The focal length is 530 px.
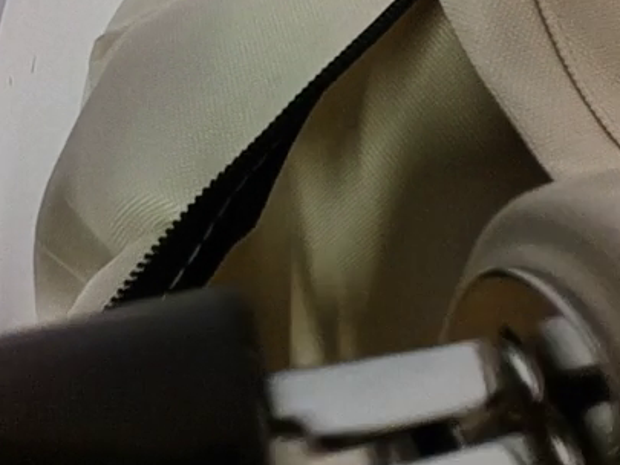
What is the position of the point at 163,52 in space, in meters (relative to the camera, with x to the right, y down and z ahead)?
(-0.037, -0.044, 0.124)

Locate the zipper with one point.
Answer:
[262,156]

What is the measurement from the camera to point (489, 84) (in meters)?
0.086

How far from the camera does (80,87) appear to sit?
472 millimetres

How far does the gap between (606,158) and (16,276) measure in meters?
0.575

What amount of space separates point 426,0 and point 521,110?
0.103ft

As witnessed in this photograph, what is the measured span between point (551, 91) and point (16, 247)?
57.0 cm

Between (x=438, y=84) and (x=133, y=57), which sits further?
(x=133, y=57)

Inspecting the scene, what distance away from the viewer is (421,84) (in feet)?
0.331

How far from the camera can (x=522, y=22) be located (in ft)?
0.274

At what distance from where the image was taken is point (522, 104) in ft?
0.276

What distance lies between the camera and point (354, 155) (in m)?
0.112

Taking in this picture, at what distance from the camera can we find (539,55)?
83 millimetres

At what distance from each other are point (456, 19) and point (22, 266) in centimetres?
54.2

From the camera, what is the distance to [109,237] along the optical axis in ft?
0.388

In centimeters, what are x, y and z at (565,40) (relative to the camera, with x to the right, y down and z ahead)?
(4.5, -3.3, 8.2)
